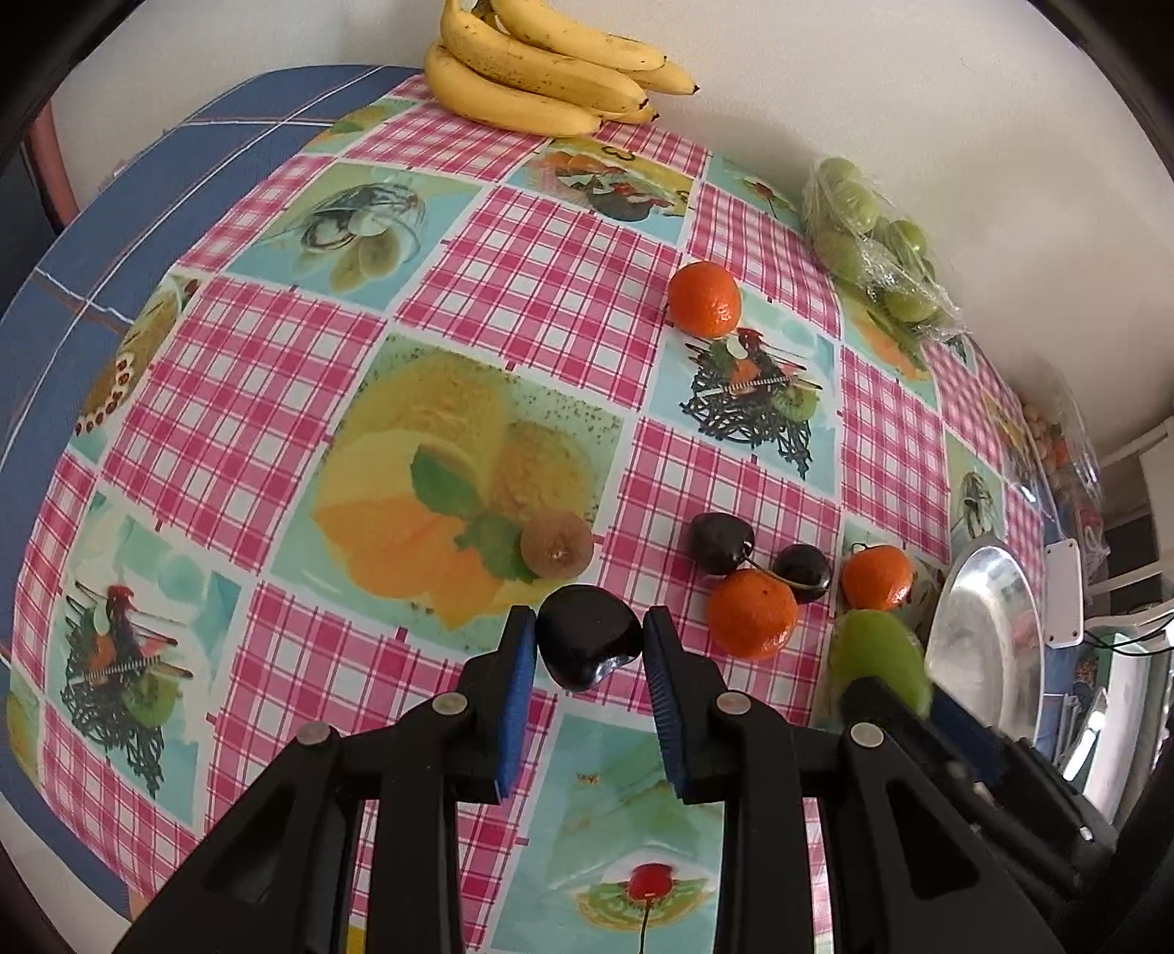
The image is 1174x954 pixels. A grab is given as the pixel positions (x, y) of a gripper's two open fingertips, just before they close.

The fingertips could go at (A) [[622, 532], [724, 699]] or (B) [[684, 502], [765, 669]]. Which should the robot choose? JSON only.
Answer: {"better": "B", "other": "slips"}

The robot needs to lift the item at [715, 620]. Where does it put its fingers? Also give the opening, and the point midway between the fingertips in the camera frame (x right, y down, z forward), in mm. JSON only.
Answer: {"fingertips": [[723, 487], [729, 694]], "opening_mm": 88, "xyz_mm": [59, 34, 177]}

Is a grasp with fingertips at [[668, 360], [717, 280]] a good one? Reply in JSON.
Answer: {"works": true}

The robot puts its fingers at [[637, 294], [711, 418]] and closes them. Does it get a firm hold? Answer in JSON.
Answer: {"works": false, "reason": "slips"}

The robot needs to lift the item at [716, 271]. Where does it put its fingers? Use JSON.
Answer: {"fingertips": [[646, 283], [741, 351]]}

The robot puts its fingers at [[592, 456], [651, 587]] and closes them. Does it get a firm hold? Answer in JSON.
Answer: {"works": false, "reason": "misses"}

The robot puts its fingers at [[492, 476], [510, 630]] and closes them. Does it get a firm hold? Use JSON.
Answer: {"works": false, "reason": "slips"}

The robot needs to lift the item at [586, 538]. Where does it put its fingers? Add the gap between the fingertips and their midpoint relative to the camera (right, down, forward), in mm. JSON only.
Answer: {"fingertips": [[505, 506], [597, 595]], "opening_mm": 48, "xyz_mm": [-12, 17, 165]}

